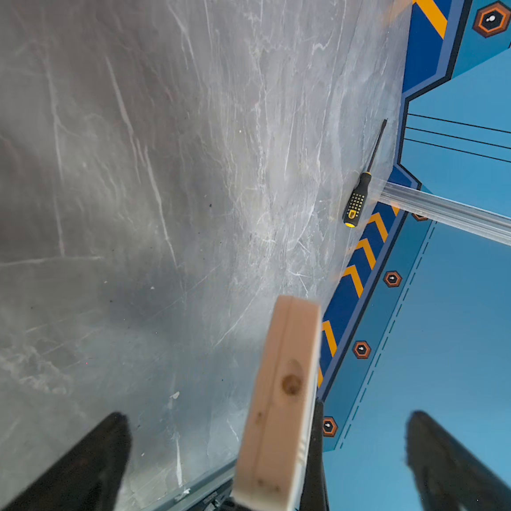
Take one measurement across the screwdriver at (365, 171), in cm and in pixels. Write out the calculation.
Actual size ≈ 19.5 cm
Opposite edges: (348, 226), (383, 119)
Size in pixels = √((383 − 348)² + (226 − 119)²) = 113 px
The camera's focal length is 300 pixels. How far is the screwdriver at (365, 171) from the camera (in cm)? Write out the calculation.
Depth = focal length × actual size ÷ size in pixels = 300 × 19.5 ÷ 113 = 51.8 cm
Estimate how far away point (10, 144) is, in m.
0.113
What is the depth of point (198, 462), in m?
0.391
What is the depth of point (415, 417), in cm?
10.9
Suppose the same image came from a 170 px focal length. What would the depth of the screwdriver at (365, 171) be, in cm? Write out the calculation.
Depth = focal length × actual size ÷ size in pixels = 170 × 19.5 ÷ 113 = 29.3 cm
